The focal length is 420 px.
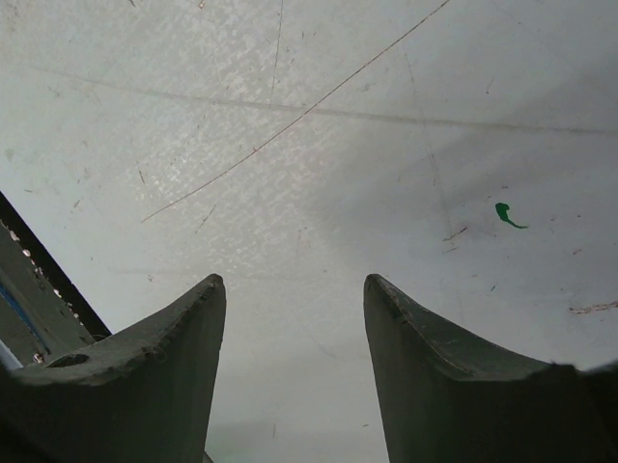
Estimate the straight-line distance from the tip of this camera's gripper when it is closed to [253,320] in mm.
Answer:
76

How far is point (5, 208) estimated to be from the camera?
0.260 metres

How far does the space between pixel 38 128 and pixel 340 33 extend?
172 millimetres

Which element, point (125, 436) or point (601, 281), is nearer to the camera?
point (125, 436)

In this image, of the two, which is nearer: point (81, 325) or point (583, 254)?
point (583, 254)

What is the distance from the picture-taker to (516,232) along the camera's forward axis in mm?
145

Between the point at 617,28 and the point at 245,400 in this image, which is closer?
the point at 617,28

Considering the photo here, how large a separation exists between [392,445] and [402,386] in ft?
0.077

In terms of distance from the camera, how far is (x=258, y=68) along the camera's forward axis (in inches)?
6.06

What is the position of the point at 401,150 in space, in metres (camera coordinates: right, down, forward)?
(0.032, -0.028, 0.148)

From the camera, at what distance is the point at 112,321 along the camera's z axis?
0.880ft

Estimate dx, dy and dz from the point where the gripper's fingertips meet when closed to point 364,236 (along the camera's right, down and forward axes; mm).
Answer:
(28, -16, 20)

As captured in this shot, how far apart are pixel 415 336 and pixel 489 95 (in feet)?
0.273

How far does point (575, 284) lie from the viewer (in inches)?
5.72

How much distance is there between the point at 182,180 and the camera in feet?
0.629

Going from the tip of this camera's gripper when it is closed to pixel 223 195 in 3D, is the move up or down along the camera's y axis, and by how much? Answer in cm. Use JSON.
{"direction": "up", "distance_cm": 3.4}

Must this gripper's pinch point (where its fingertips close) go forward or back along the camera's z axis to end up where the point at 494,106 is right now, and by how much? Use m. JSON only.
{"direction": "back", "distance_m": 0.019}

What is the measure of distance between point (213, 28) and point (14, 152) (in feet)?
0.514

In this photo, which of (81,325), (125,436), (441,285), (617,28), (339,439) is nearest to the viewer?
(125,436)

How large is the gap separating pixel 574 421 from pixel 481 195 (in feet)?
0.364

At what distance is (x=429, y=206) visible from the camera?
153mm

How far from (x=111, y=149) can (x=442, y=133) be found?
15.4cm

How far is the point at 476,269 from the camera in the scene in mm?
157

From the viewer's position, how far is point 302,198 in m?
0.172

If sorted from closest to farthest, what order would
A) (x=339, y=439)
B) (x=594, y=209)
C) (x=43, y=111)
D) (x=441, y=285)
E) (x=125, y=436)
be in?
(x=125, y=436) → (x=594, y=209) → (x=441, y=285) → (x=43, y=111) → (x=339, y=439)

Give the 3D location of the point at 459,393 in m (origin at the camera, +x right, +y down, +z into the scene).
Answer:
(0.022, 0.024, 0.063)

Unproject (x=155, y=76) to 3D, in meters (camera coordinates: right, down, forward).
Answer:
(-0.065, -0.065, 0.172)
